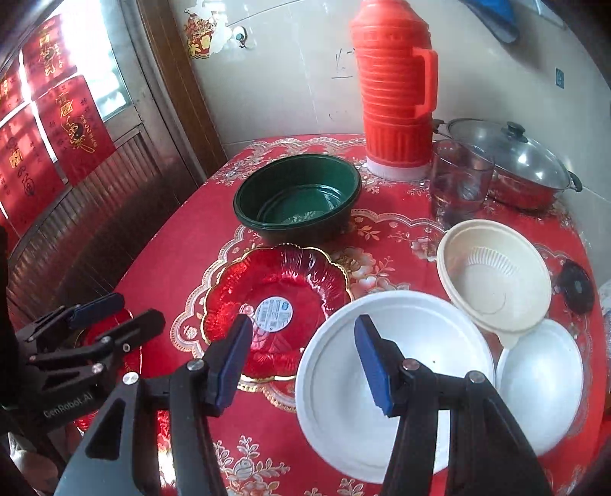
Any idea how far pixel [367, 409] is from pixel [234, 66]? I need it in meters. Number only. 0.785
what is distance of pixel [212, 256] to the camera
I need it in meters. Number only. 0.344
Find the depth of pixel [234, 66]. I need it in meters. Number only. 0.480
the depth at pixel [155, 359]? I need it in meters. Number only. 0.243
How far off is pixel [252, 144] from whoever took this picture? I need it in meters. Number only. 0.627
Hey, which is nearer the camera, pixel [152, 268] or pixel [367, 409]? pixel [367, 409]
